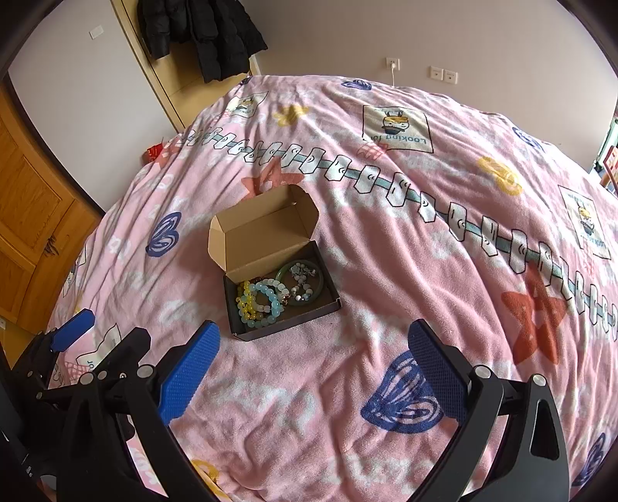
Input: the depth at the spot at pixel (486, 330)?
Output: 9.8 inches
Input: What is the distance between the camera and the spot at pixel (161, 325)?
Output: 13.8 inches
Input: ok so the spot at pixel (158, 202) and the spot at pixel (350, 258), which one is further away from the camera in this shot
Output: the spot at pixel (158, 202)
Input: How far away does the spot at pixel (477, 208) sit from the point where this was shot?
Output: 13.4 inches
Input: Distance from the spot at pixel (486, 330) to the spot at pixel (513, 272)?
Output: 4.5 inches
Input: How far from the spot at pixel (350, 258) is the spot at pixel (269, 224)?
Output: 5.8 inches
